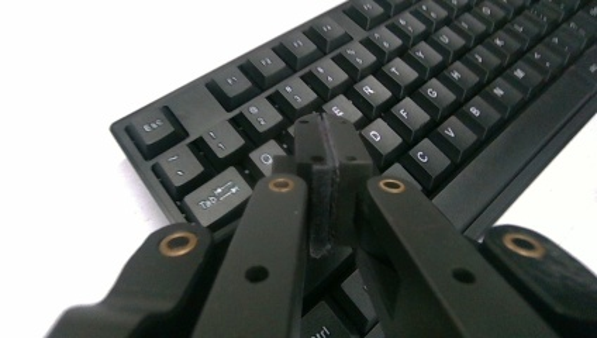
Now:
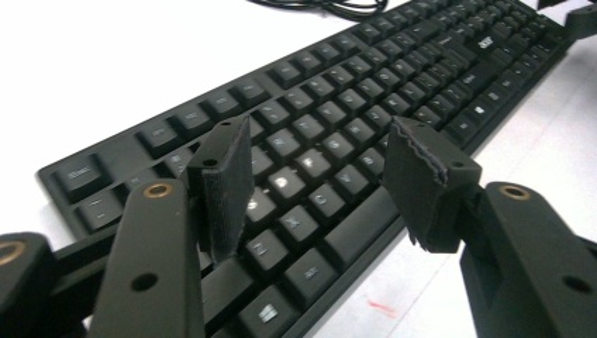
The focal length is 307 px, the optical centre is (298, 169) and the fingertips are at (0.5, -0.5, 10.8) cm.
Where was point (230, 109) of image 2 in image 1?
[308, 53]
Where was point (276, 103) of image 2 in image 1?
[360, 45]
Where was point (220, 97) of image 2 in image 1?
[296, 40]
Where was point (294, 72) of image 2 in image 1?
[378, 9]
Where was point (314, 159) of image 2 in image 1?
[410, 110]
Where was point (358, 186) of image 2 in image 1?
[464, 142]
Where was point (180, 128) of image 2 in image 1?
[255, 76]
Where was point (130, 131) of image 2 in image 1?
[200, 81]
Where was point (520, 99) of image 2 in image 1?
out of view
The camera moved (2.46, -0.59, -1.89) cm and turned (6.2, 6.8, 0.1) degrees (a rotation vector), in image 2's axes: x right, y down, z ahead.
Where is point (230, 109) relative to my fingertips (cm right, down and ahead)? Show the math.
Same point in image 1: (308, 53)
Lens distortion: small
Corrected for the turn = (308, 53) rotated by (-6.2, -6.8, -0.1) degrees = (272, 89)
Parallax in x = 272 − 230 = 42 px
Pixels from centre = 272 − 298 = -26 px
Depth = (focal length × move right − pixels from centre × move ahead) / parallax = (307 × 2.46 − (-26) × (-1.89)) / 42 = (755.22 − 49.14) / 42 = 706.08 / 42 = 16.8 cm
Right of the camera = (x − centre x) × depth / focal length = (230 − 298) × 16.8 / 307 = -3.7 cm
Down from the camera = (y − centre y) × depth / focal length = (109 − 169) × 16.8 / 307 = -3.3 cm
From the fingertips = (right, down, depth) − fingertips = (-3.7, -3.3, 16.8) − (0.5, -0.5, 10.8) = (-4.2, -2.8, 6.0) cm
Between the fingers? no
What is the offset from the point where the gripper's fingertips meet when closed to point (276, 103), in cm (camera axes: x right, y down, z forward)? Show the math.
Same point in image 1: (360, 45)
Lens distortion: small
Corrected for the turn = (360, 45) rotated by (-6.2, -6.8, -0.1) degrees = (321, 84)
Parallax in x = 321 − 276 = 45 px
Pixels from centre = 321 − 298 = 23 px
Depth = (focal length × move right − pixels from centre × move ahead) / parallax = (307 × 2.46 − 23 × (-1.89)) / 45 = (755.22 − (-43.47)) / 45 = 798.69 / 45 = 17.7 cm
Right of the camera = (x − centre x) × depth / focal length = (276 − 298) × 17.7 / 307 = -1.3 cm
Down from the camera = (y − centre y) × depth / focal length = (103 − 169) × 17.7 / 307 = -3.8 cm
From the fingertips = (right, down, depth) − fingertips = (-1.3, -3.8, 17.7) − (0.5, -0.5, 10.8) = (-1.8, -3.3, 6.9) cm
Between the fingers? no
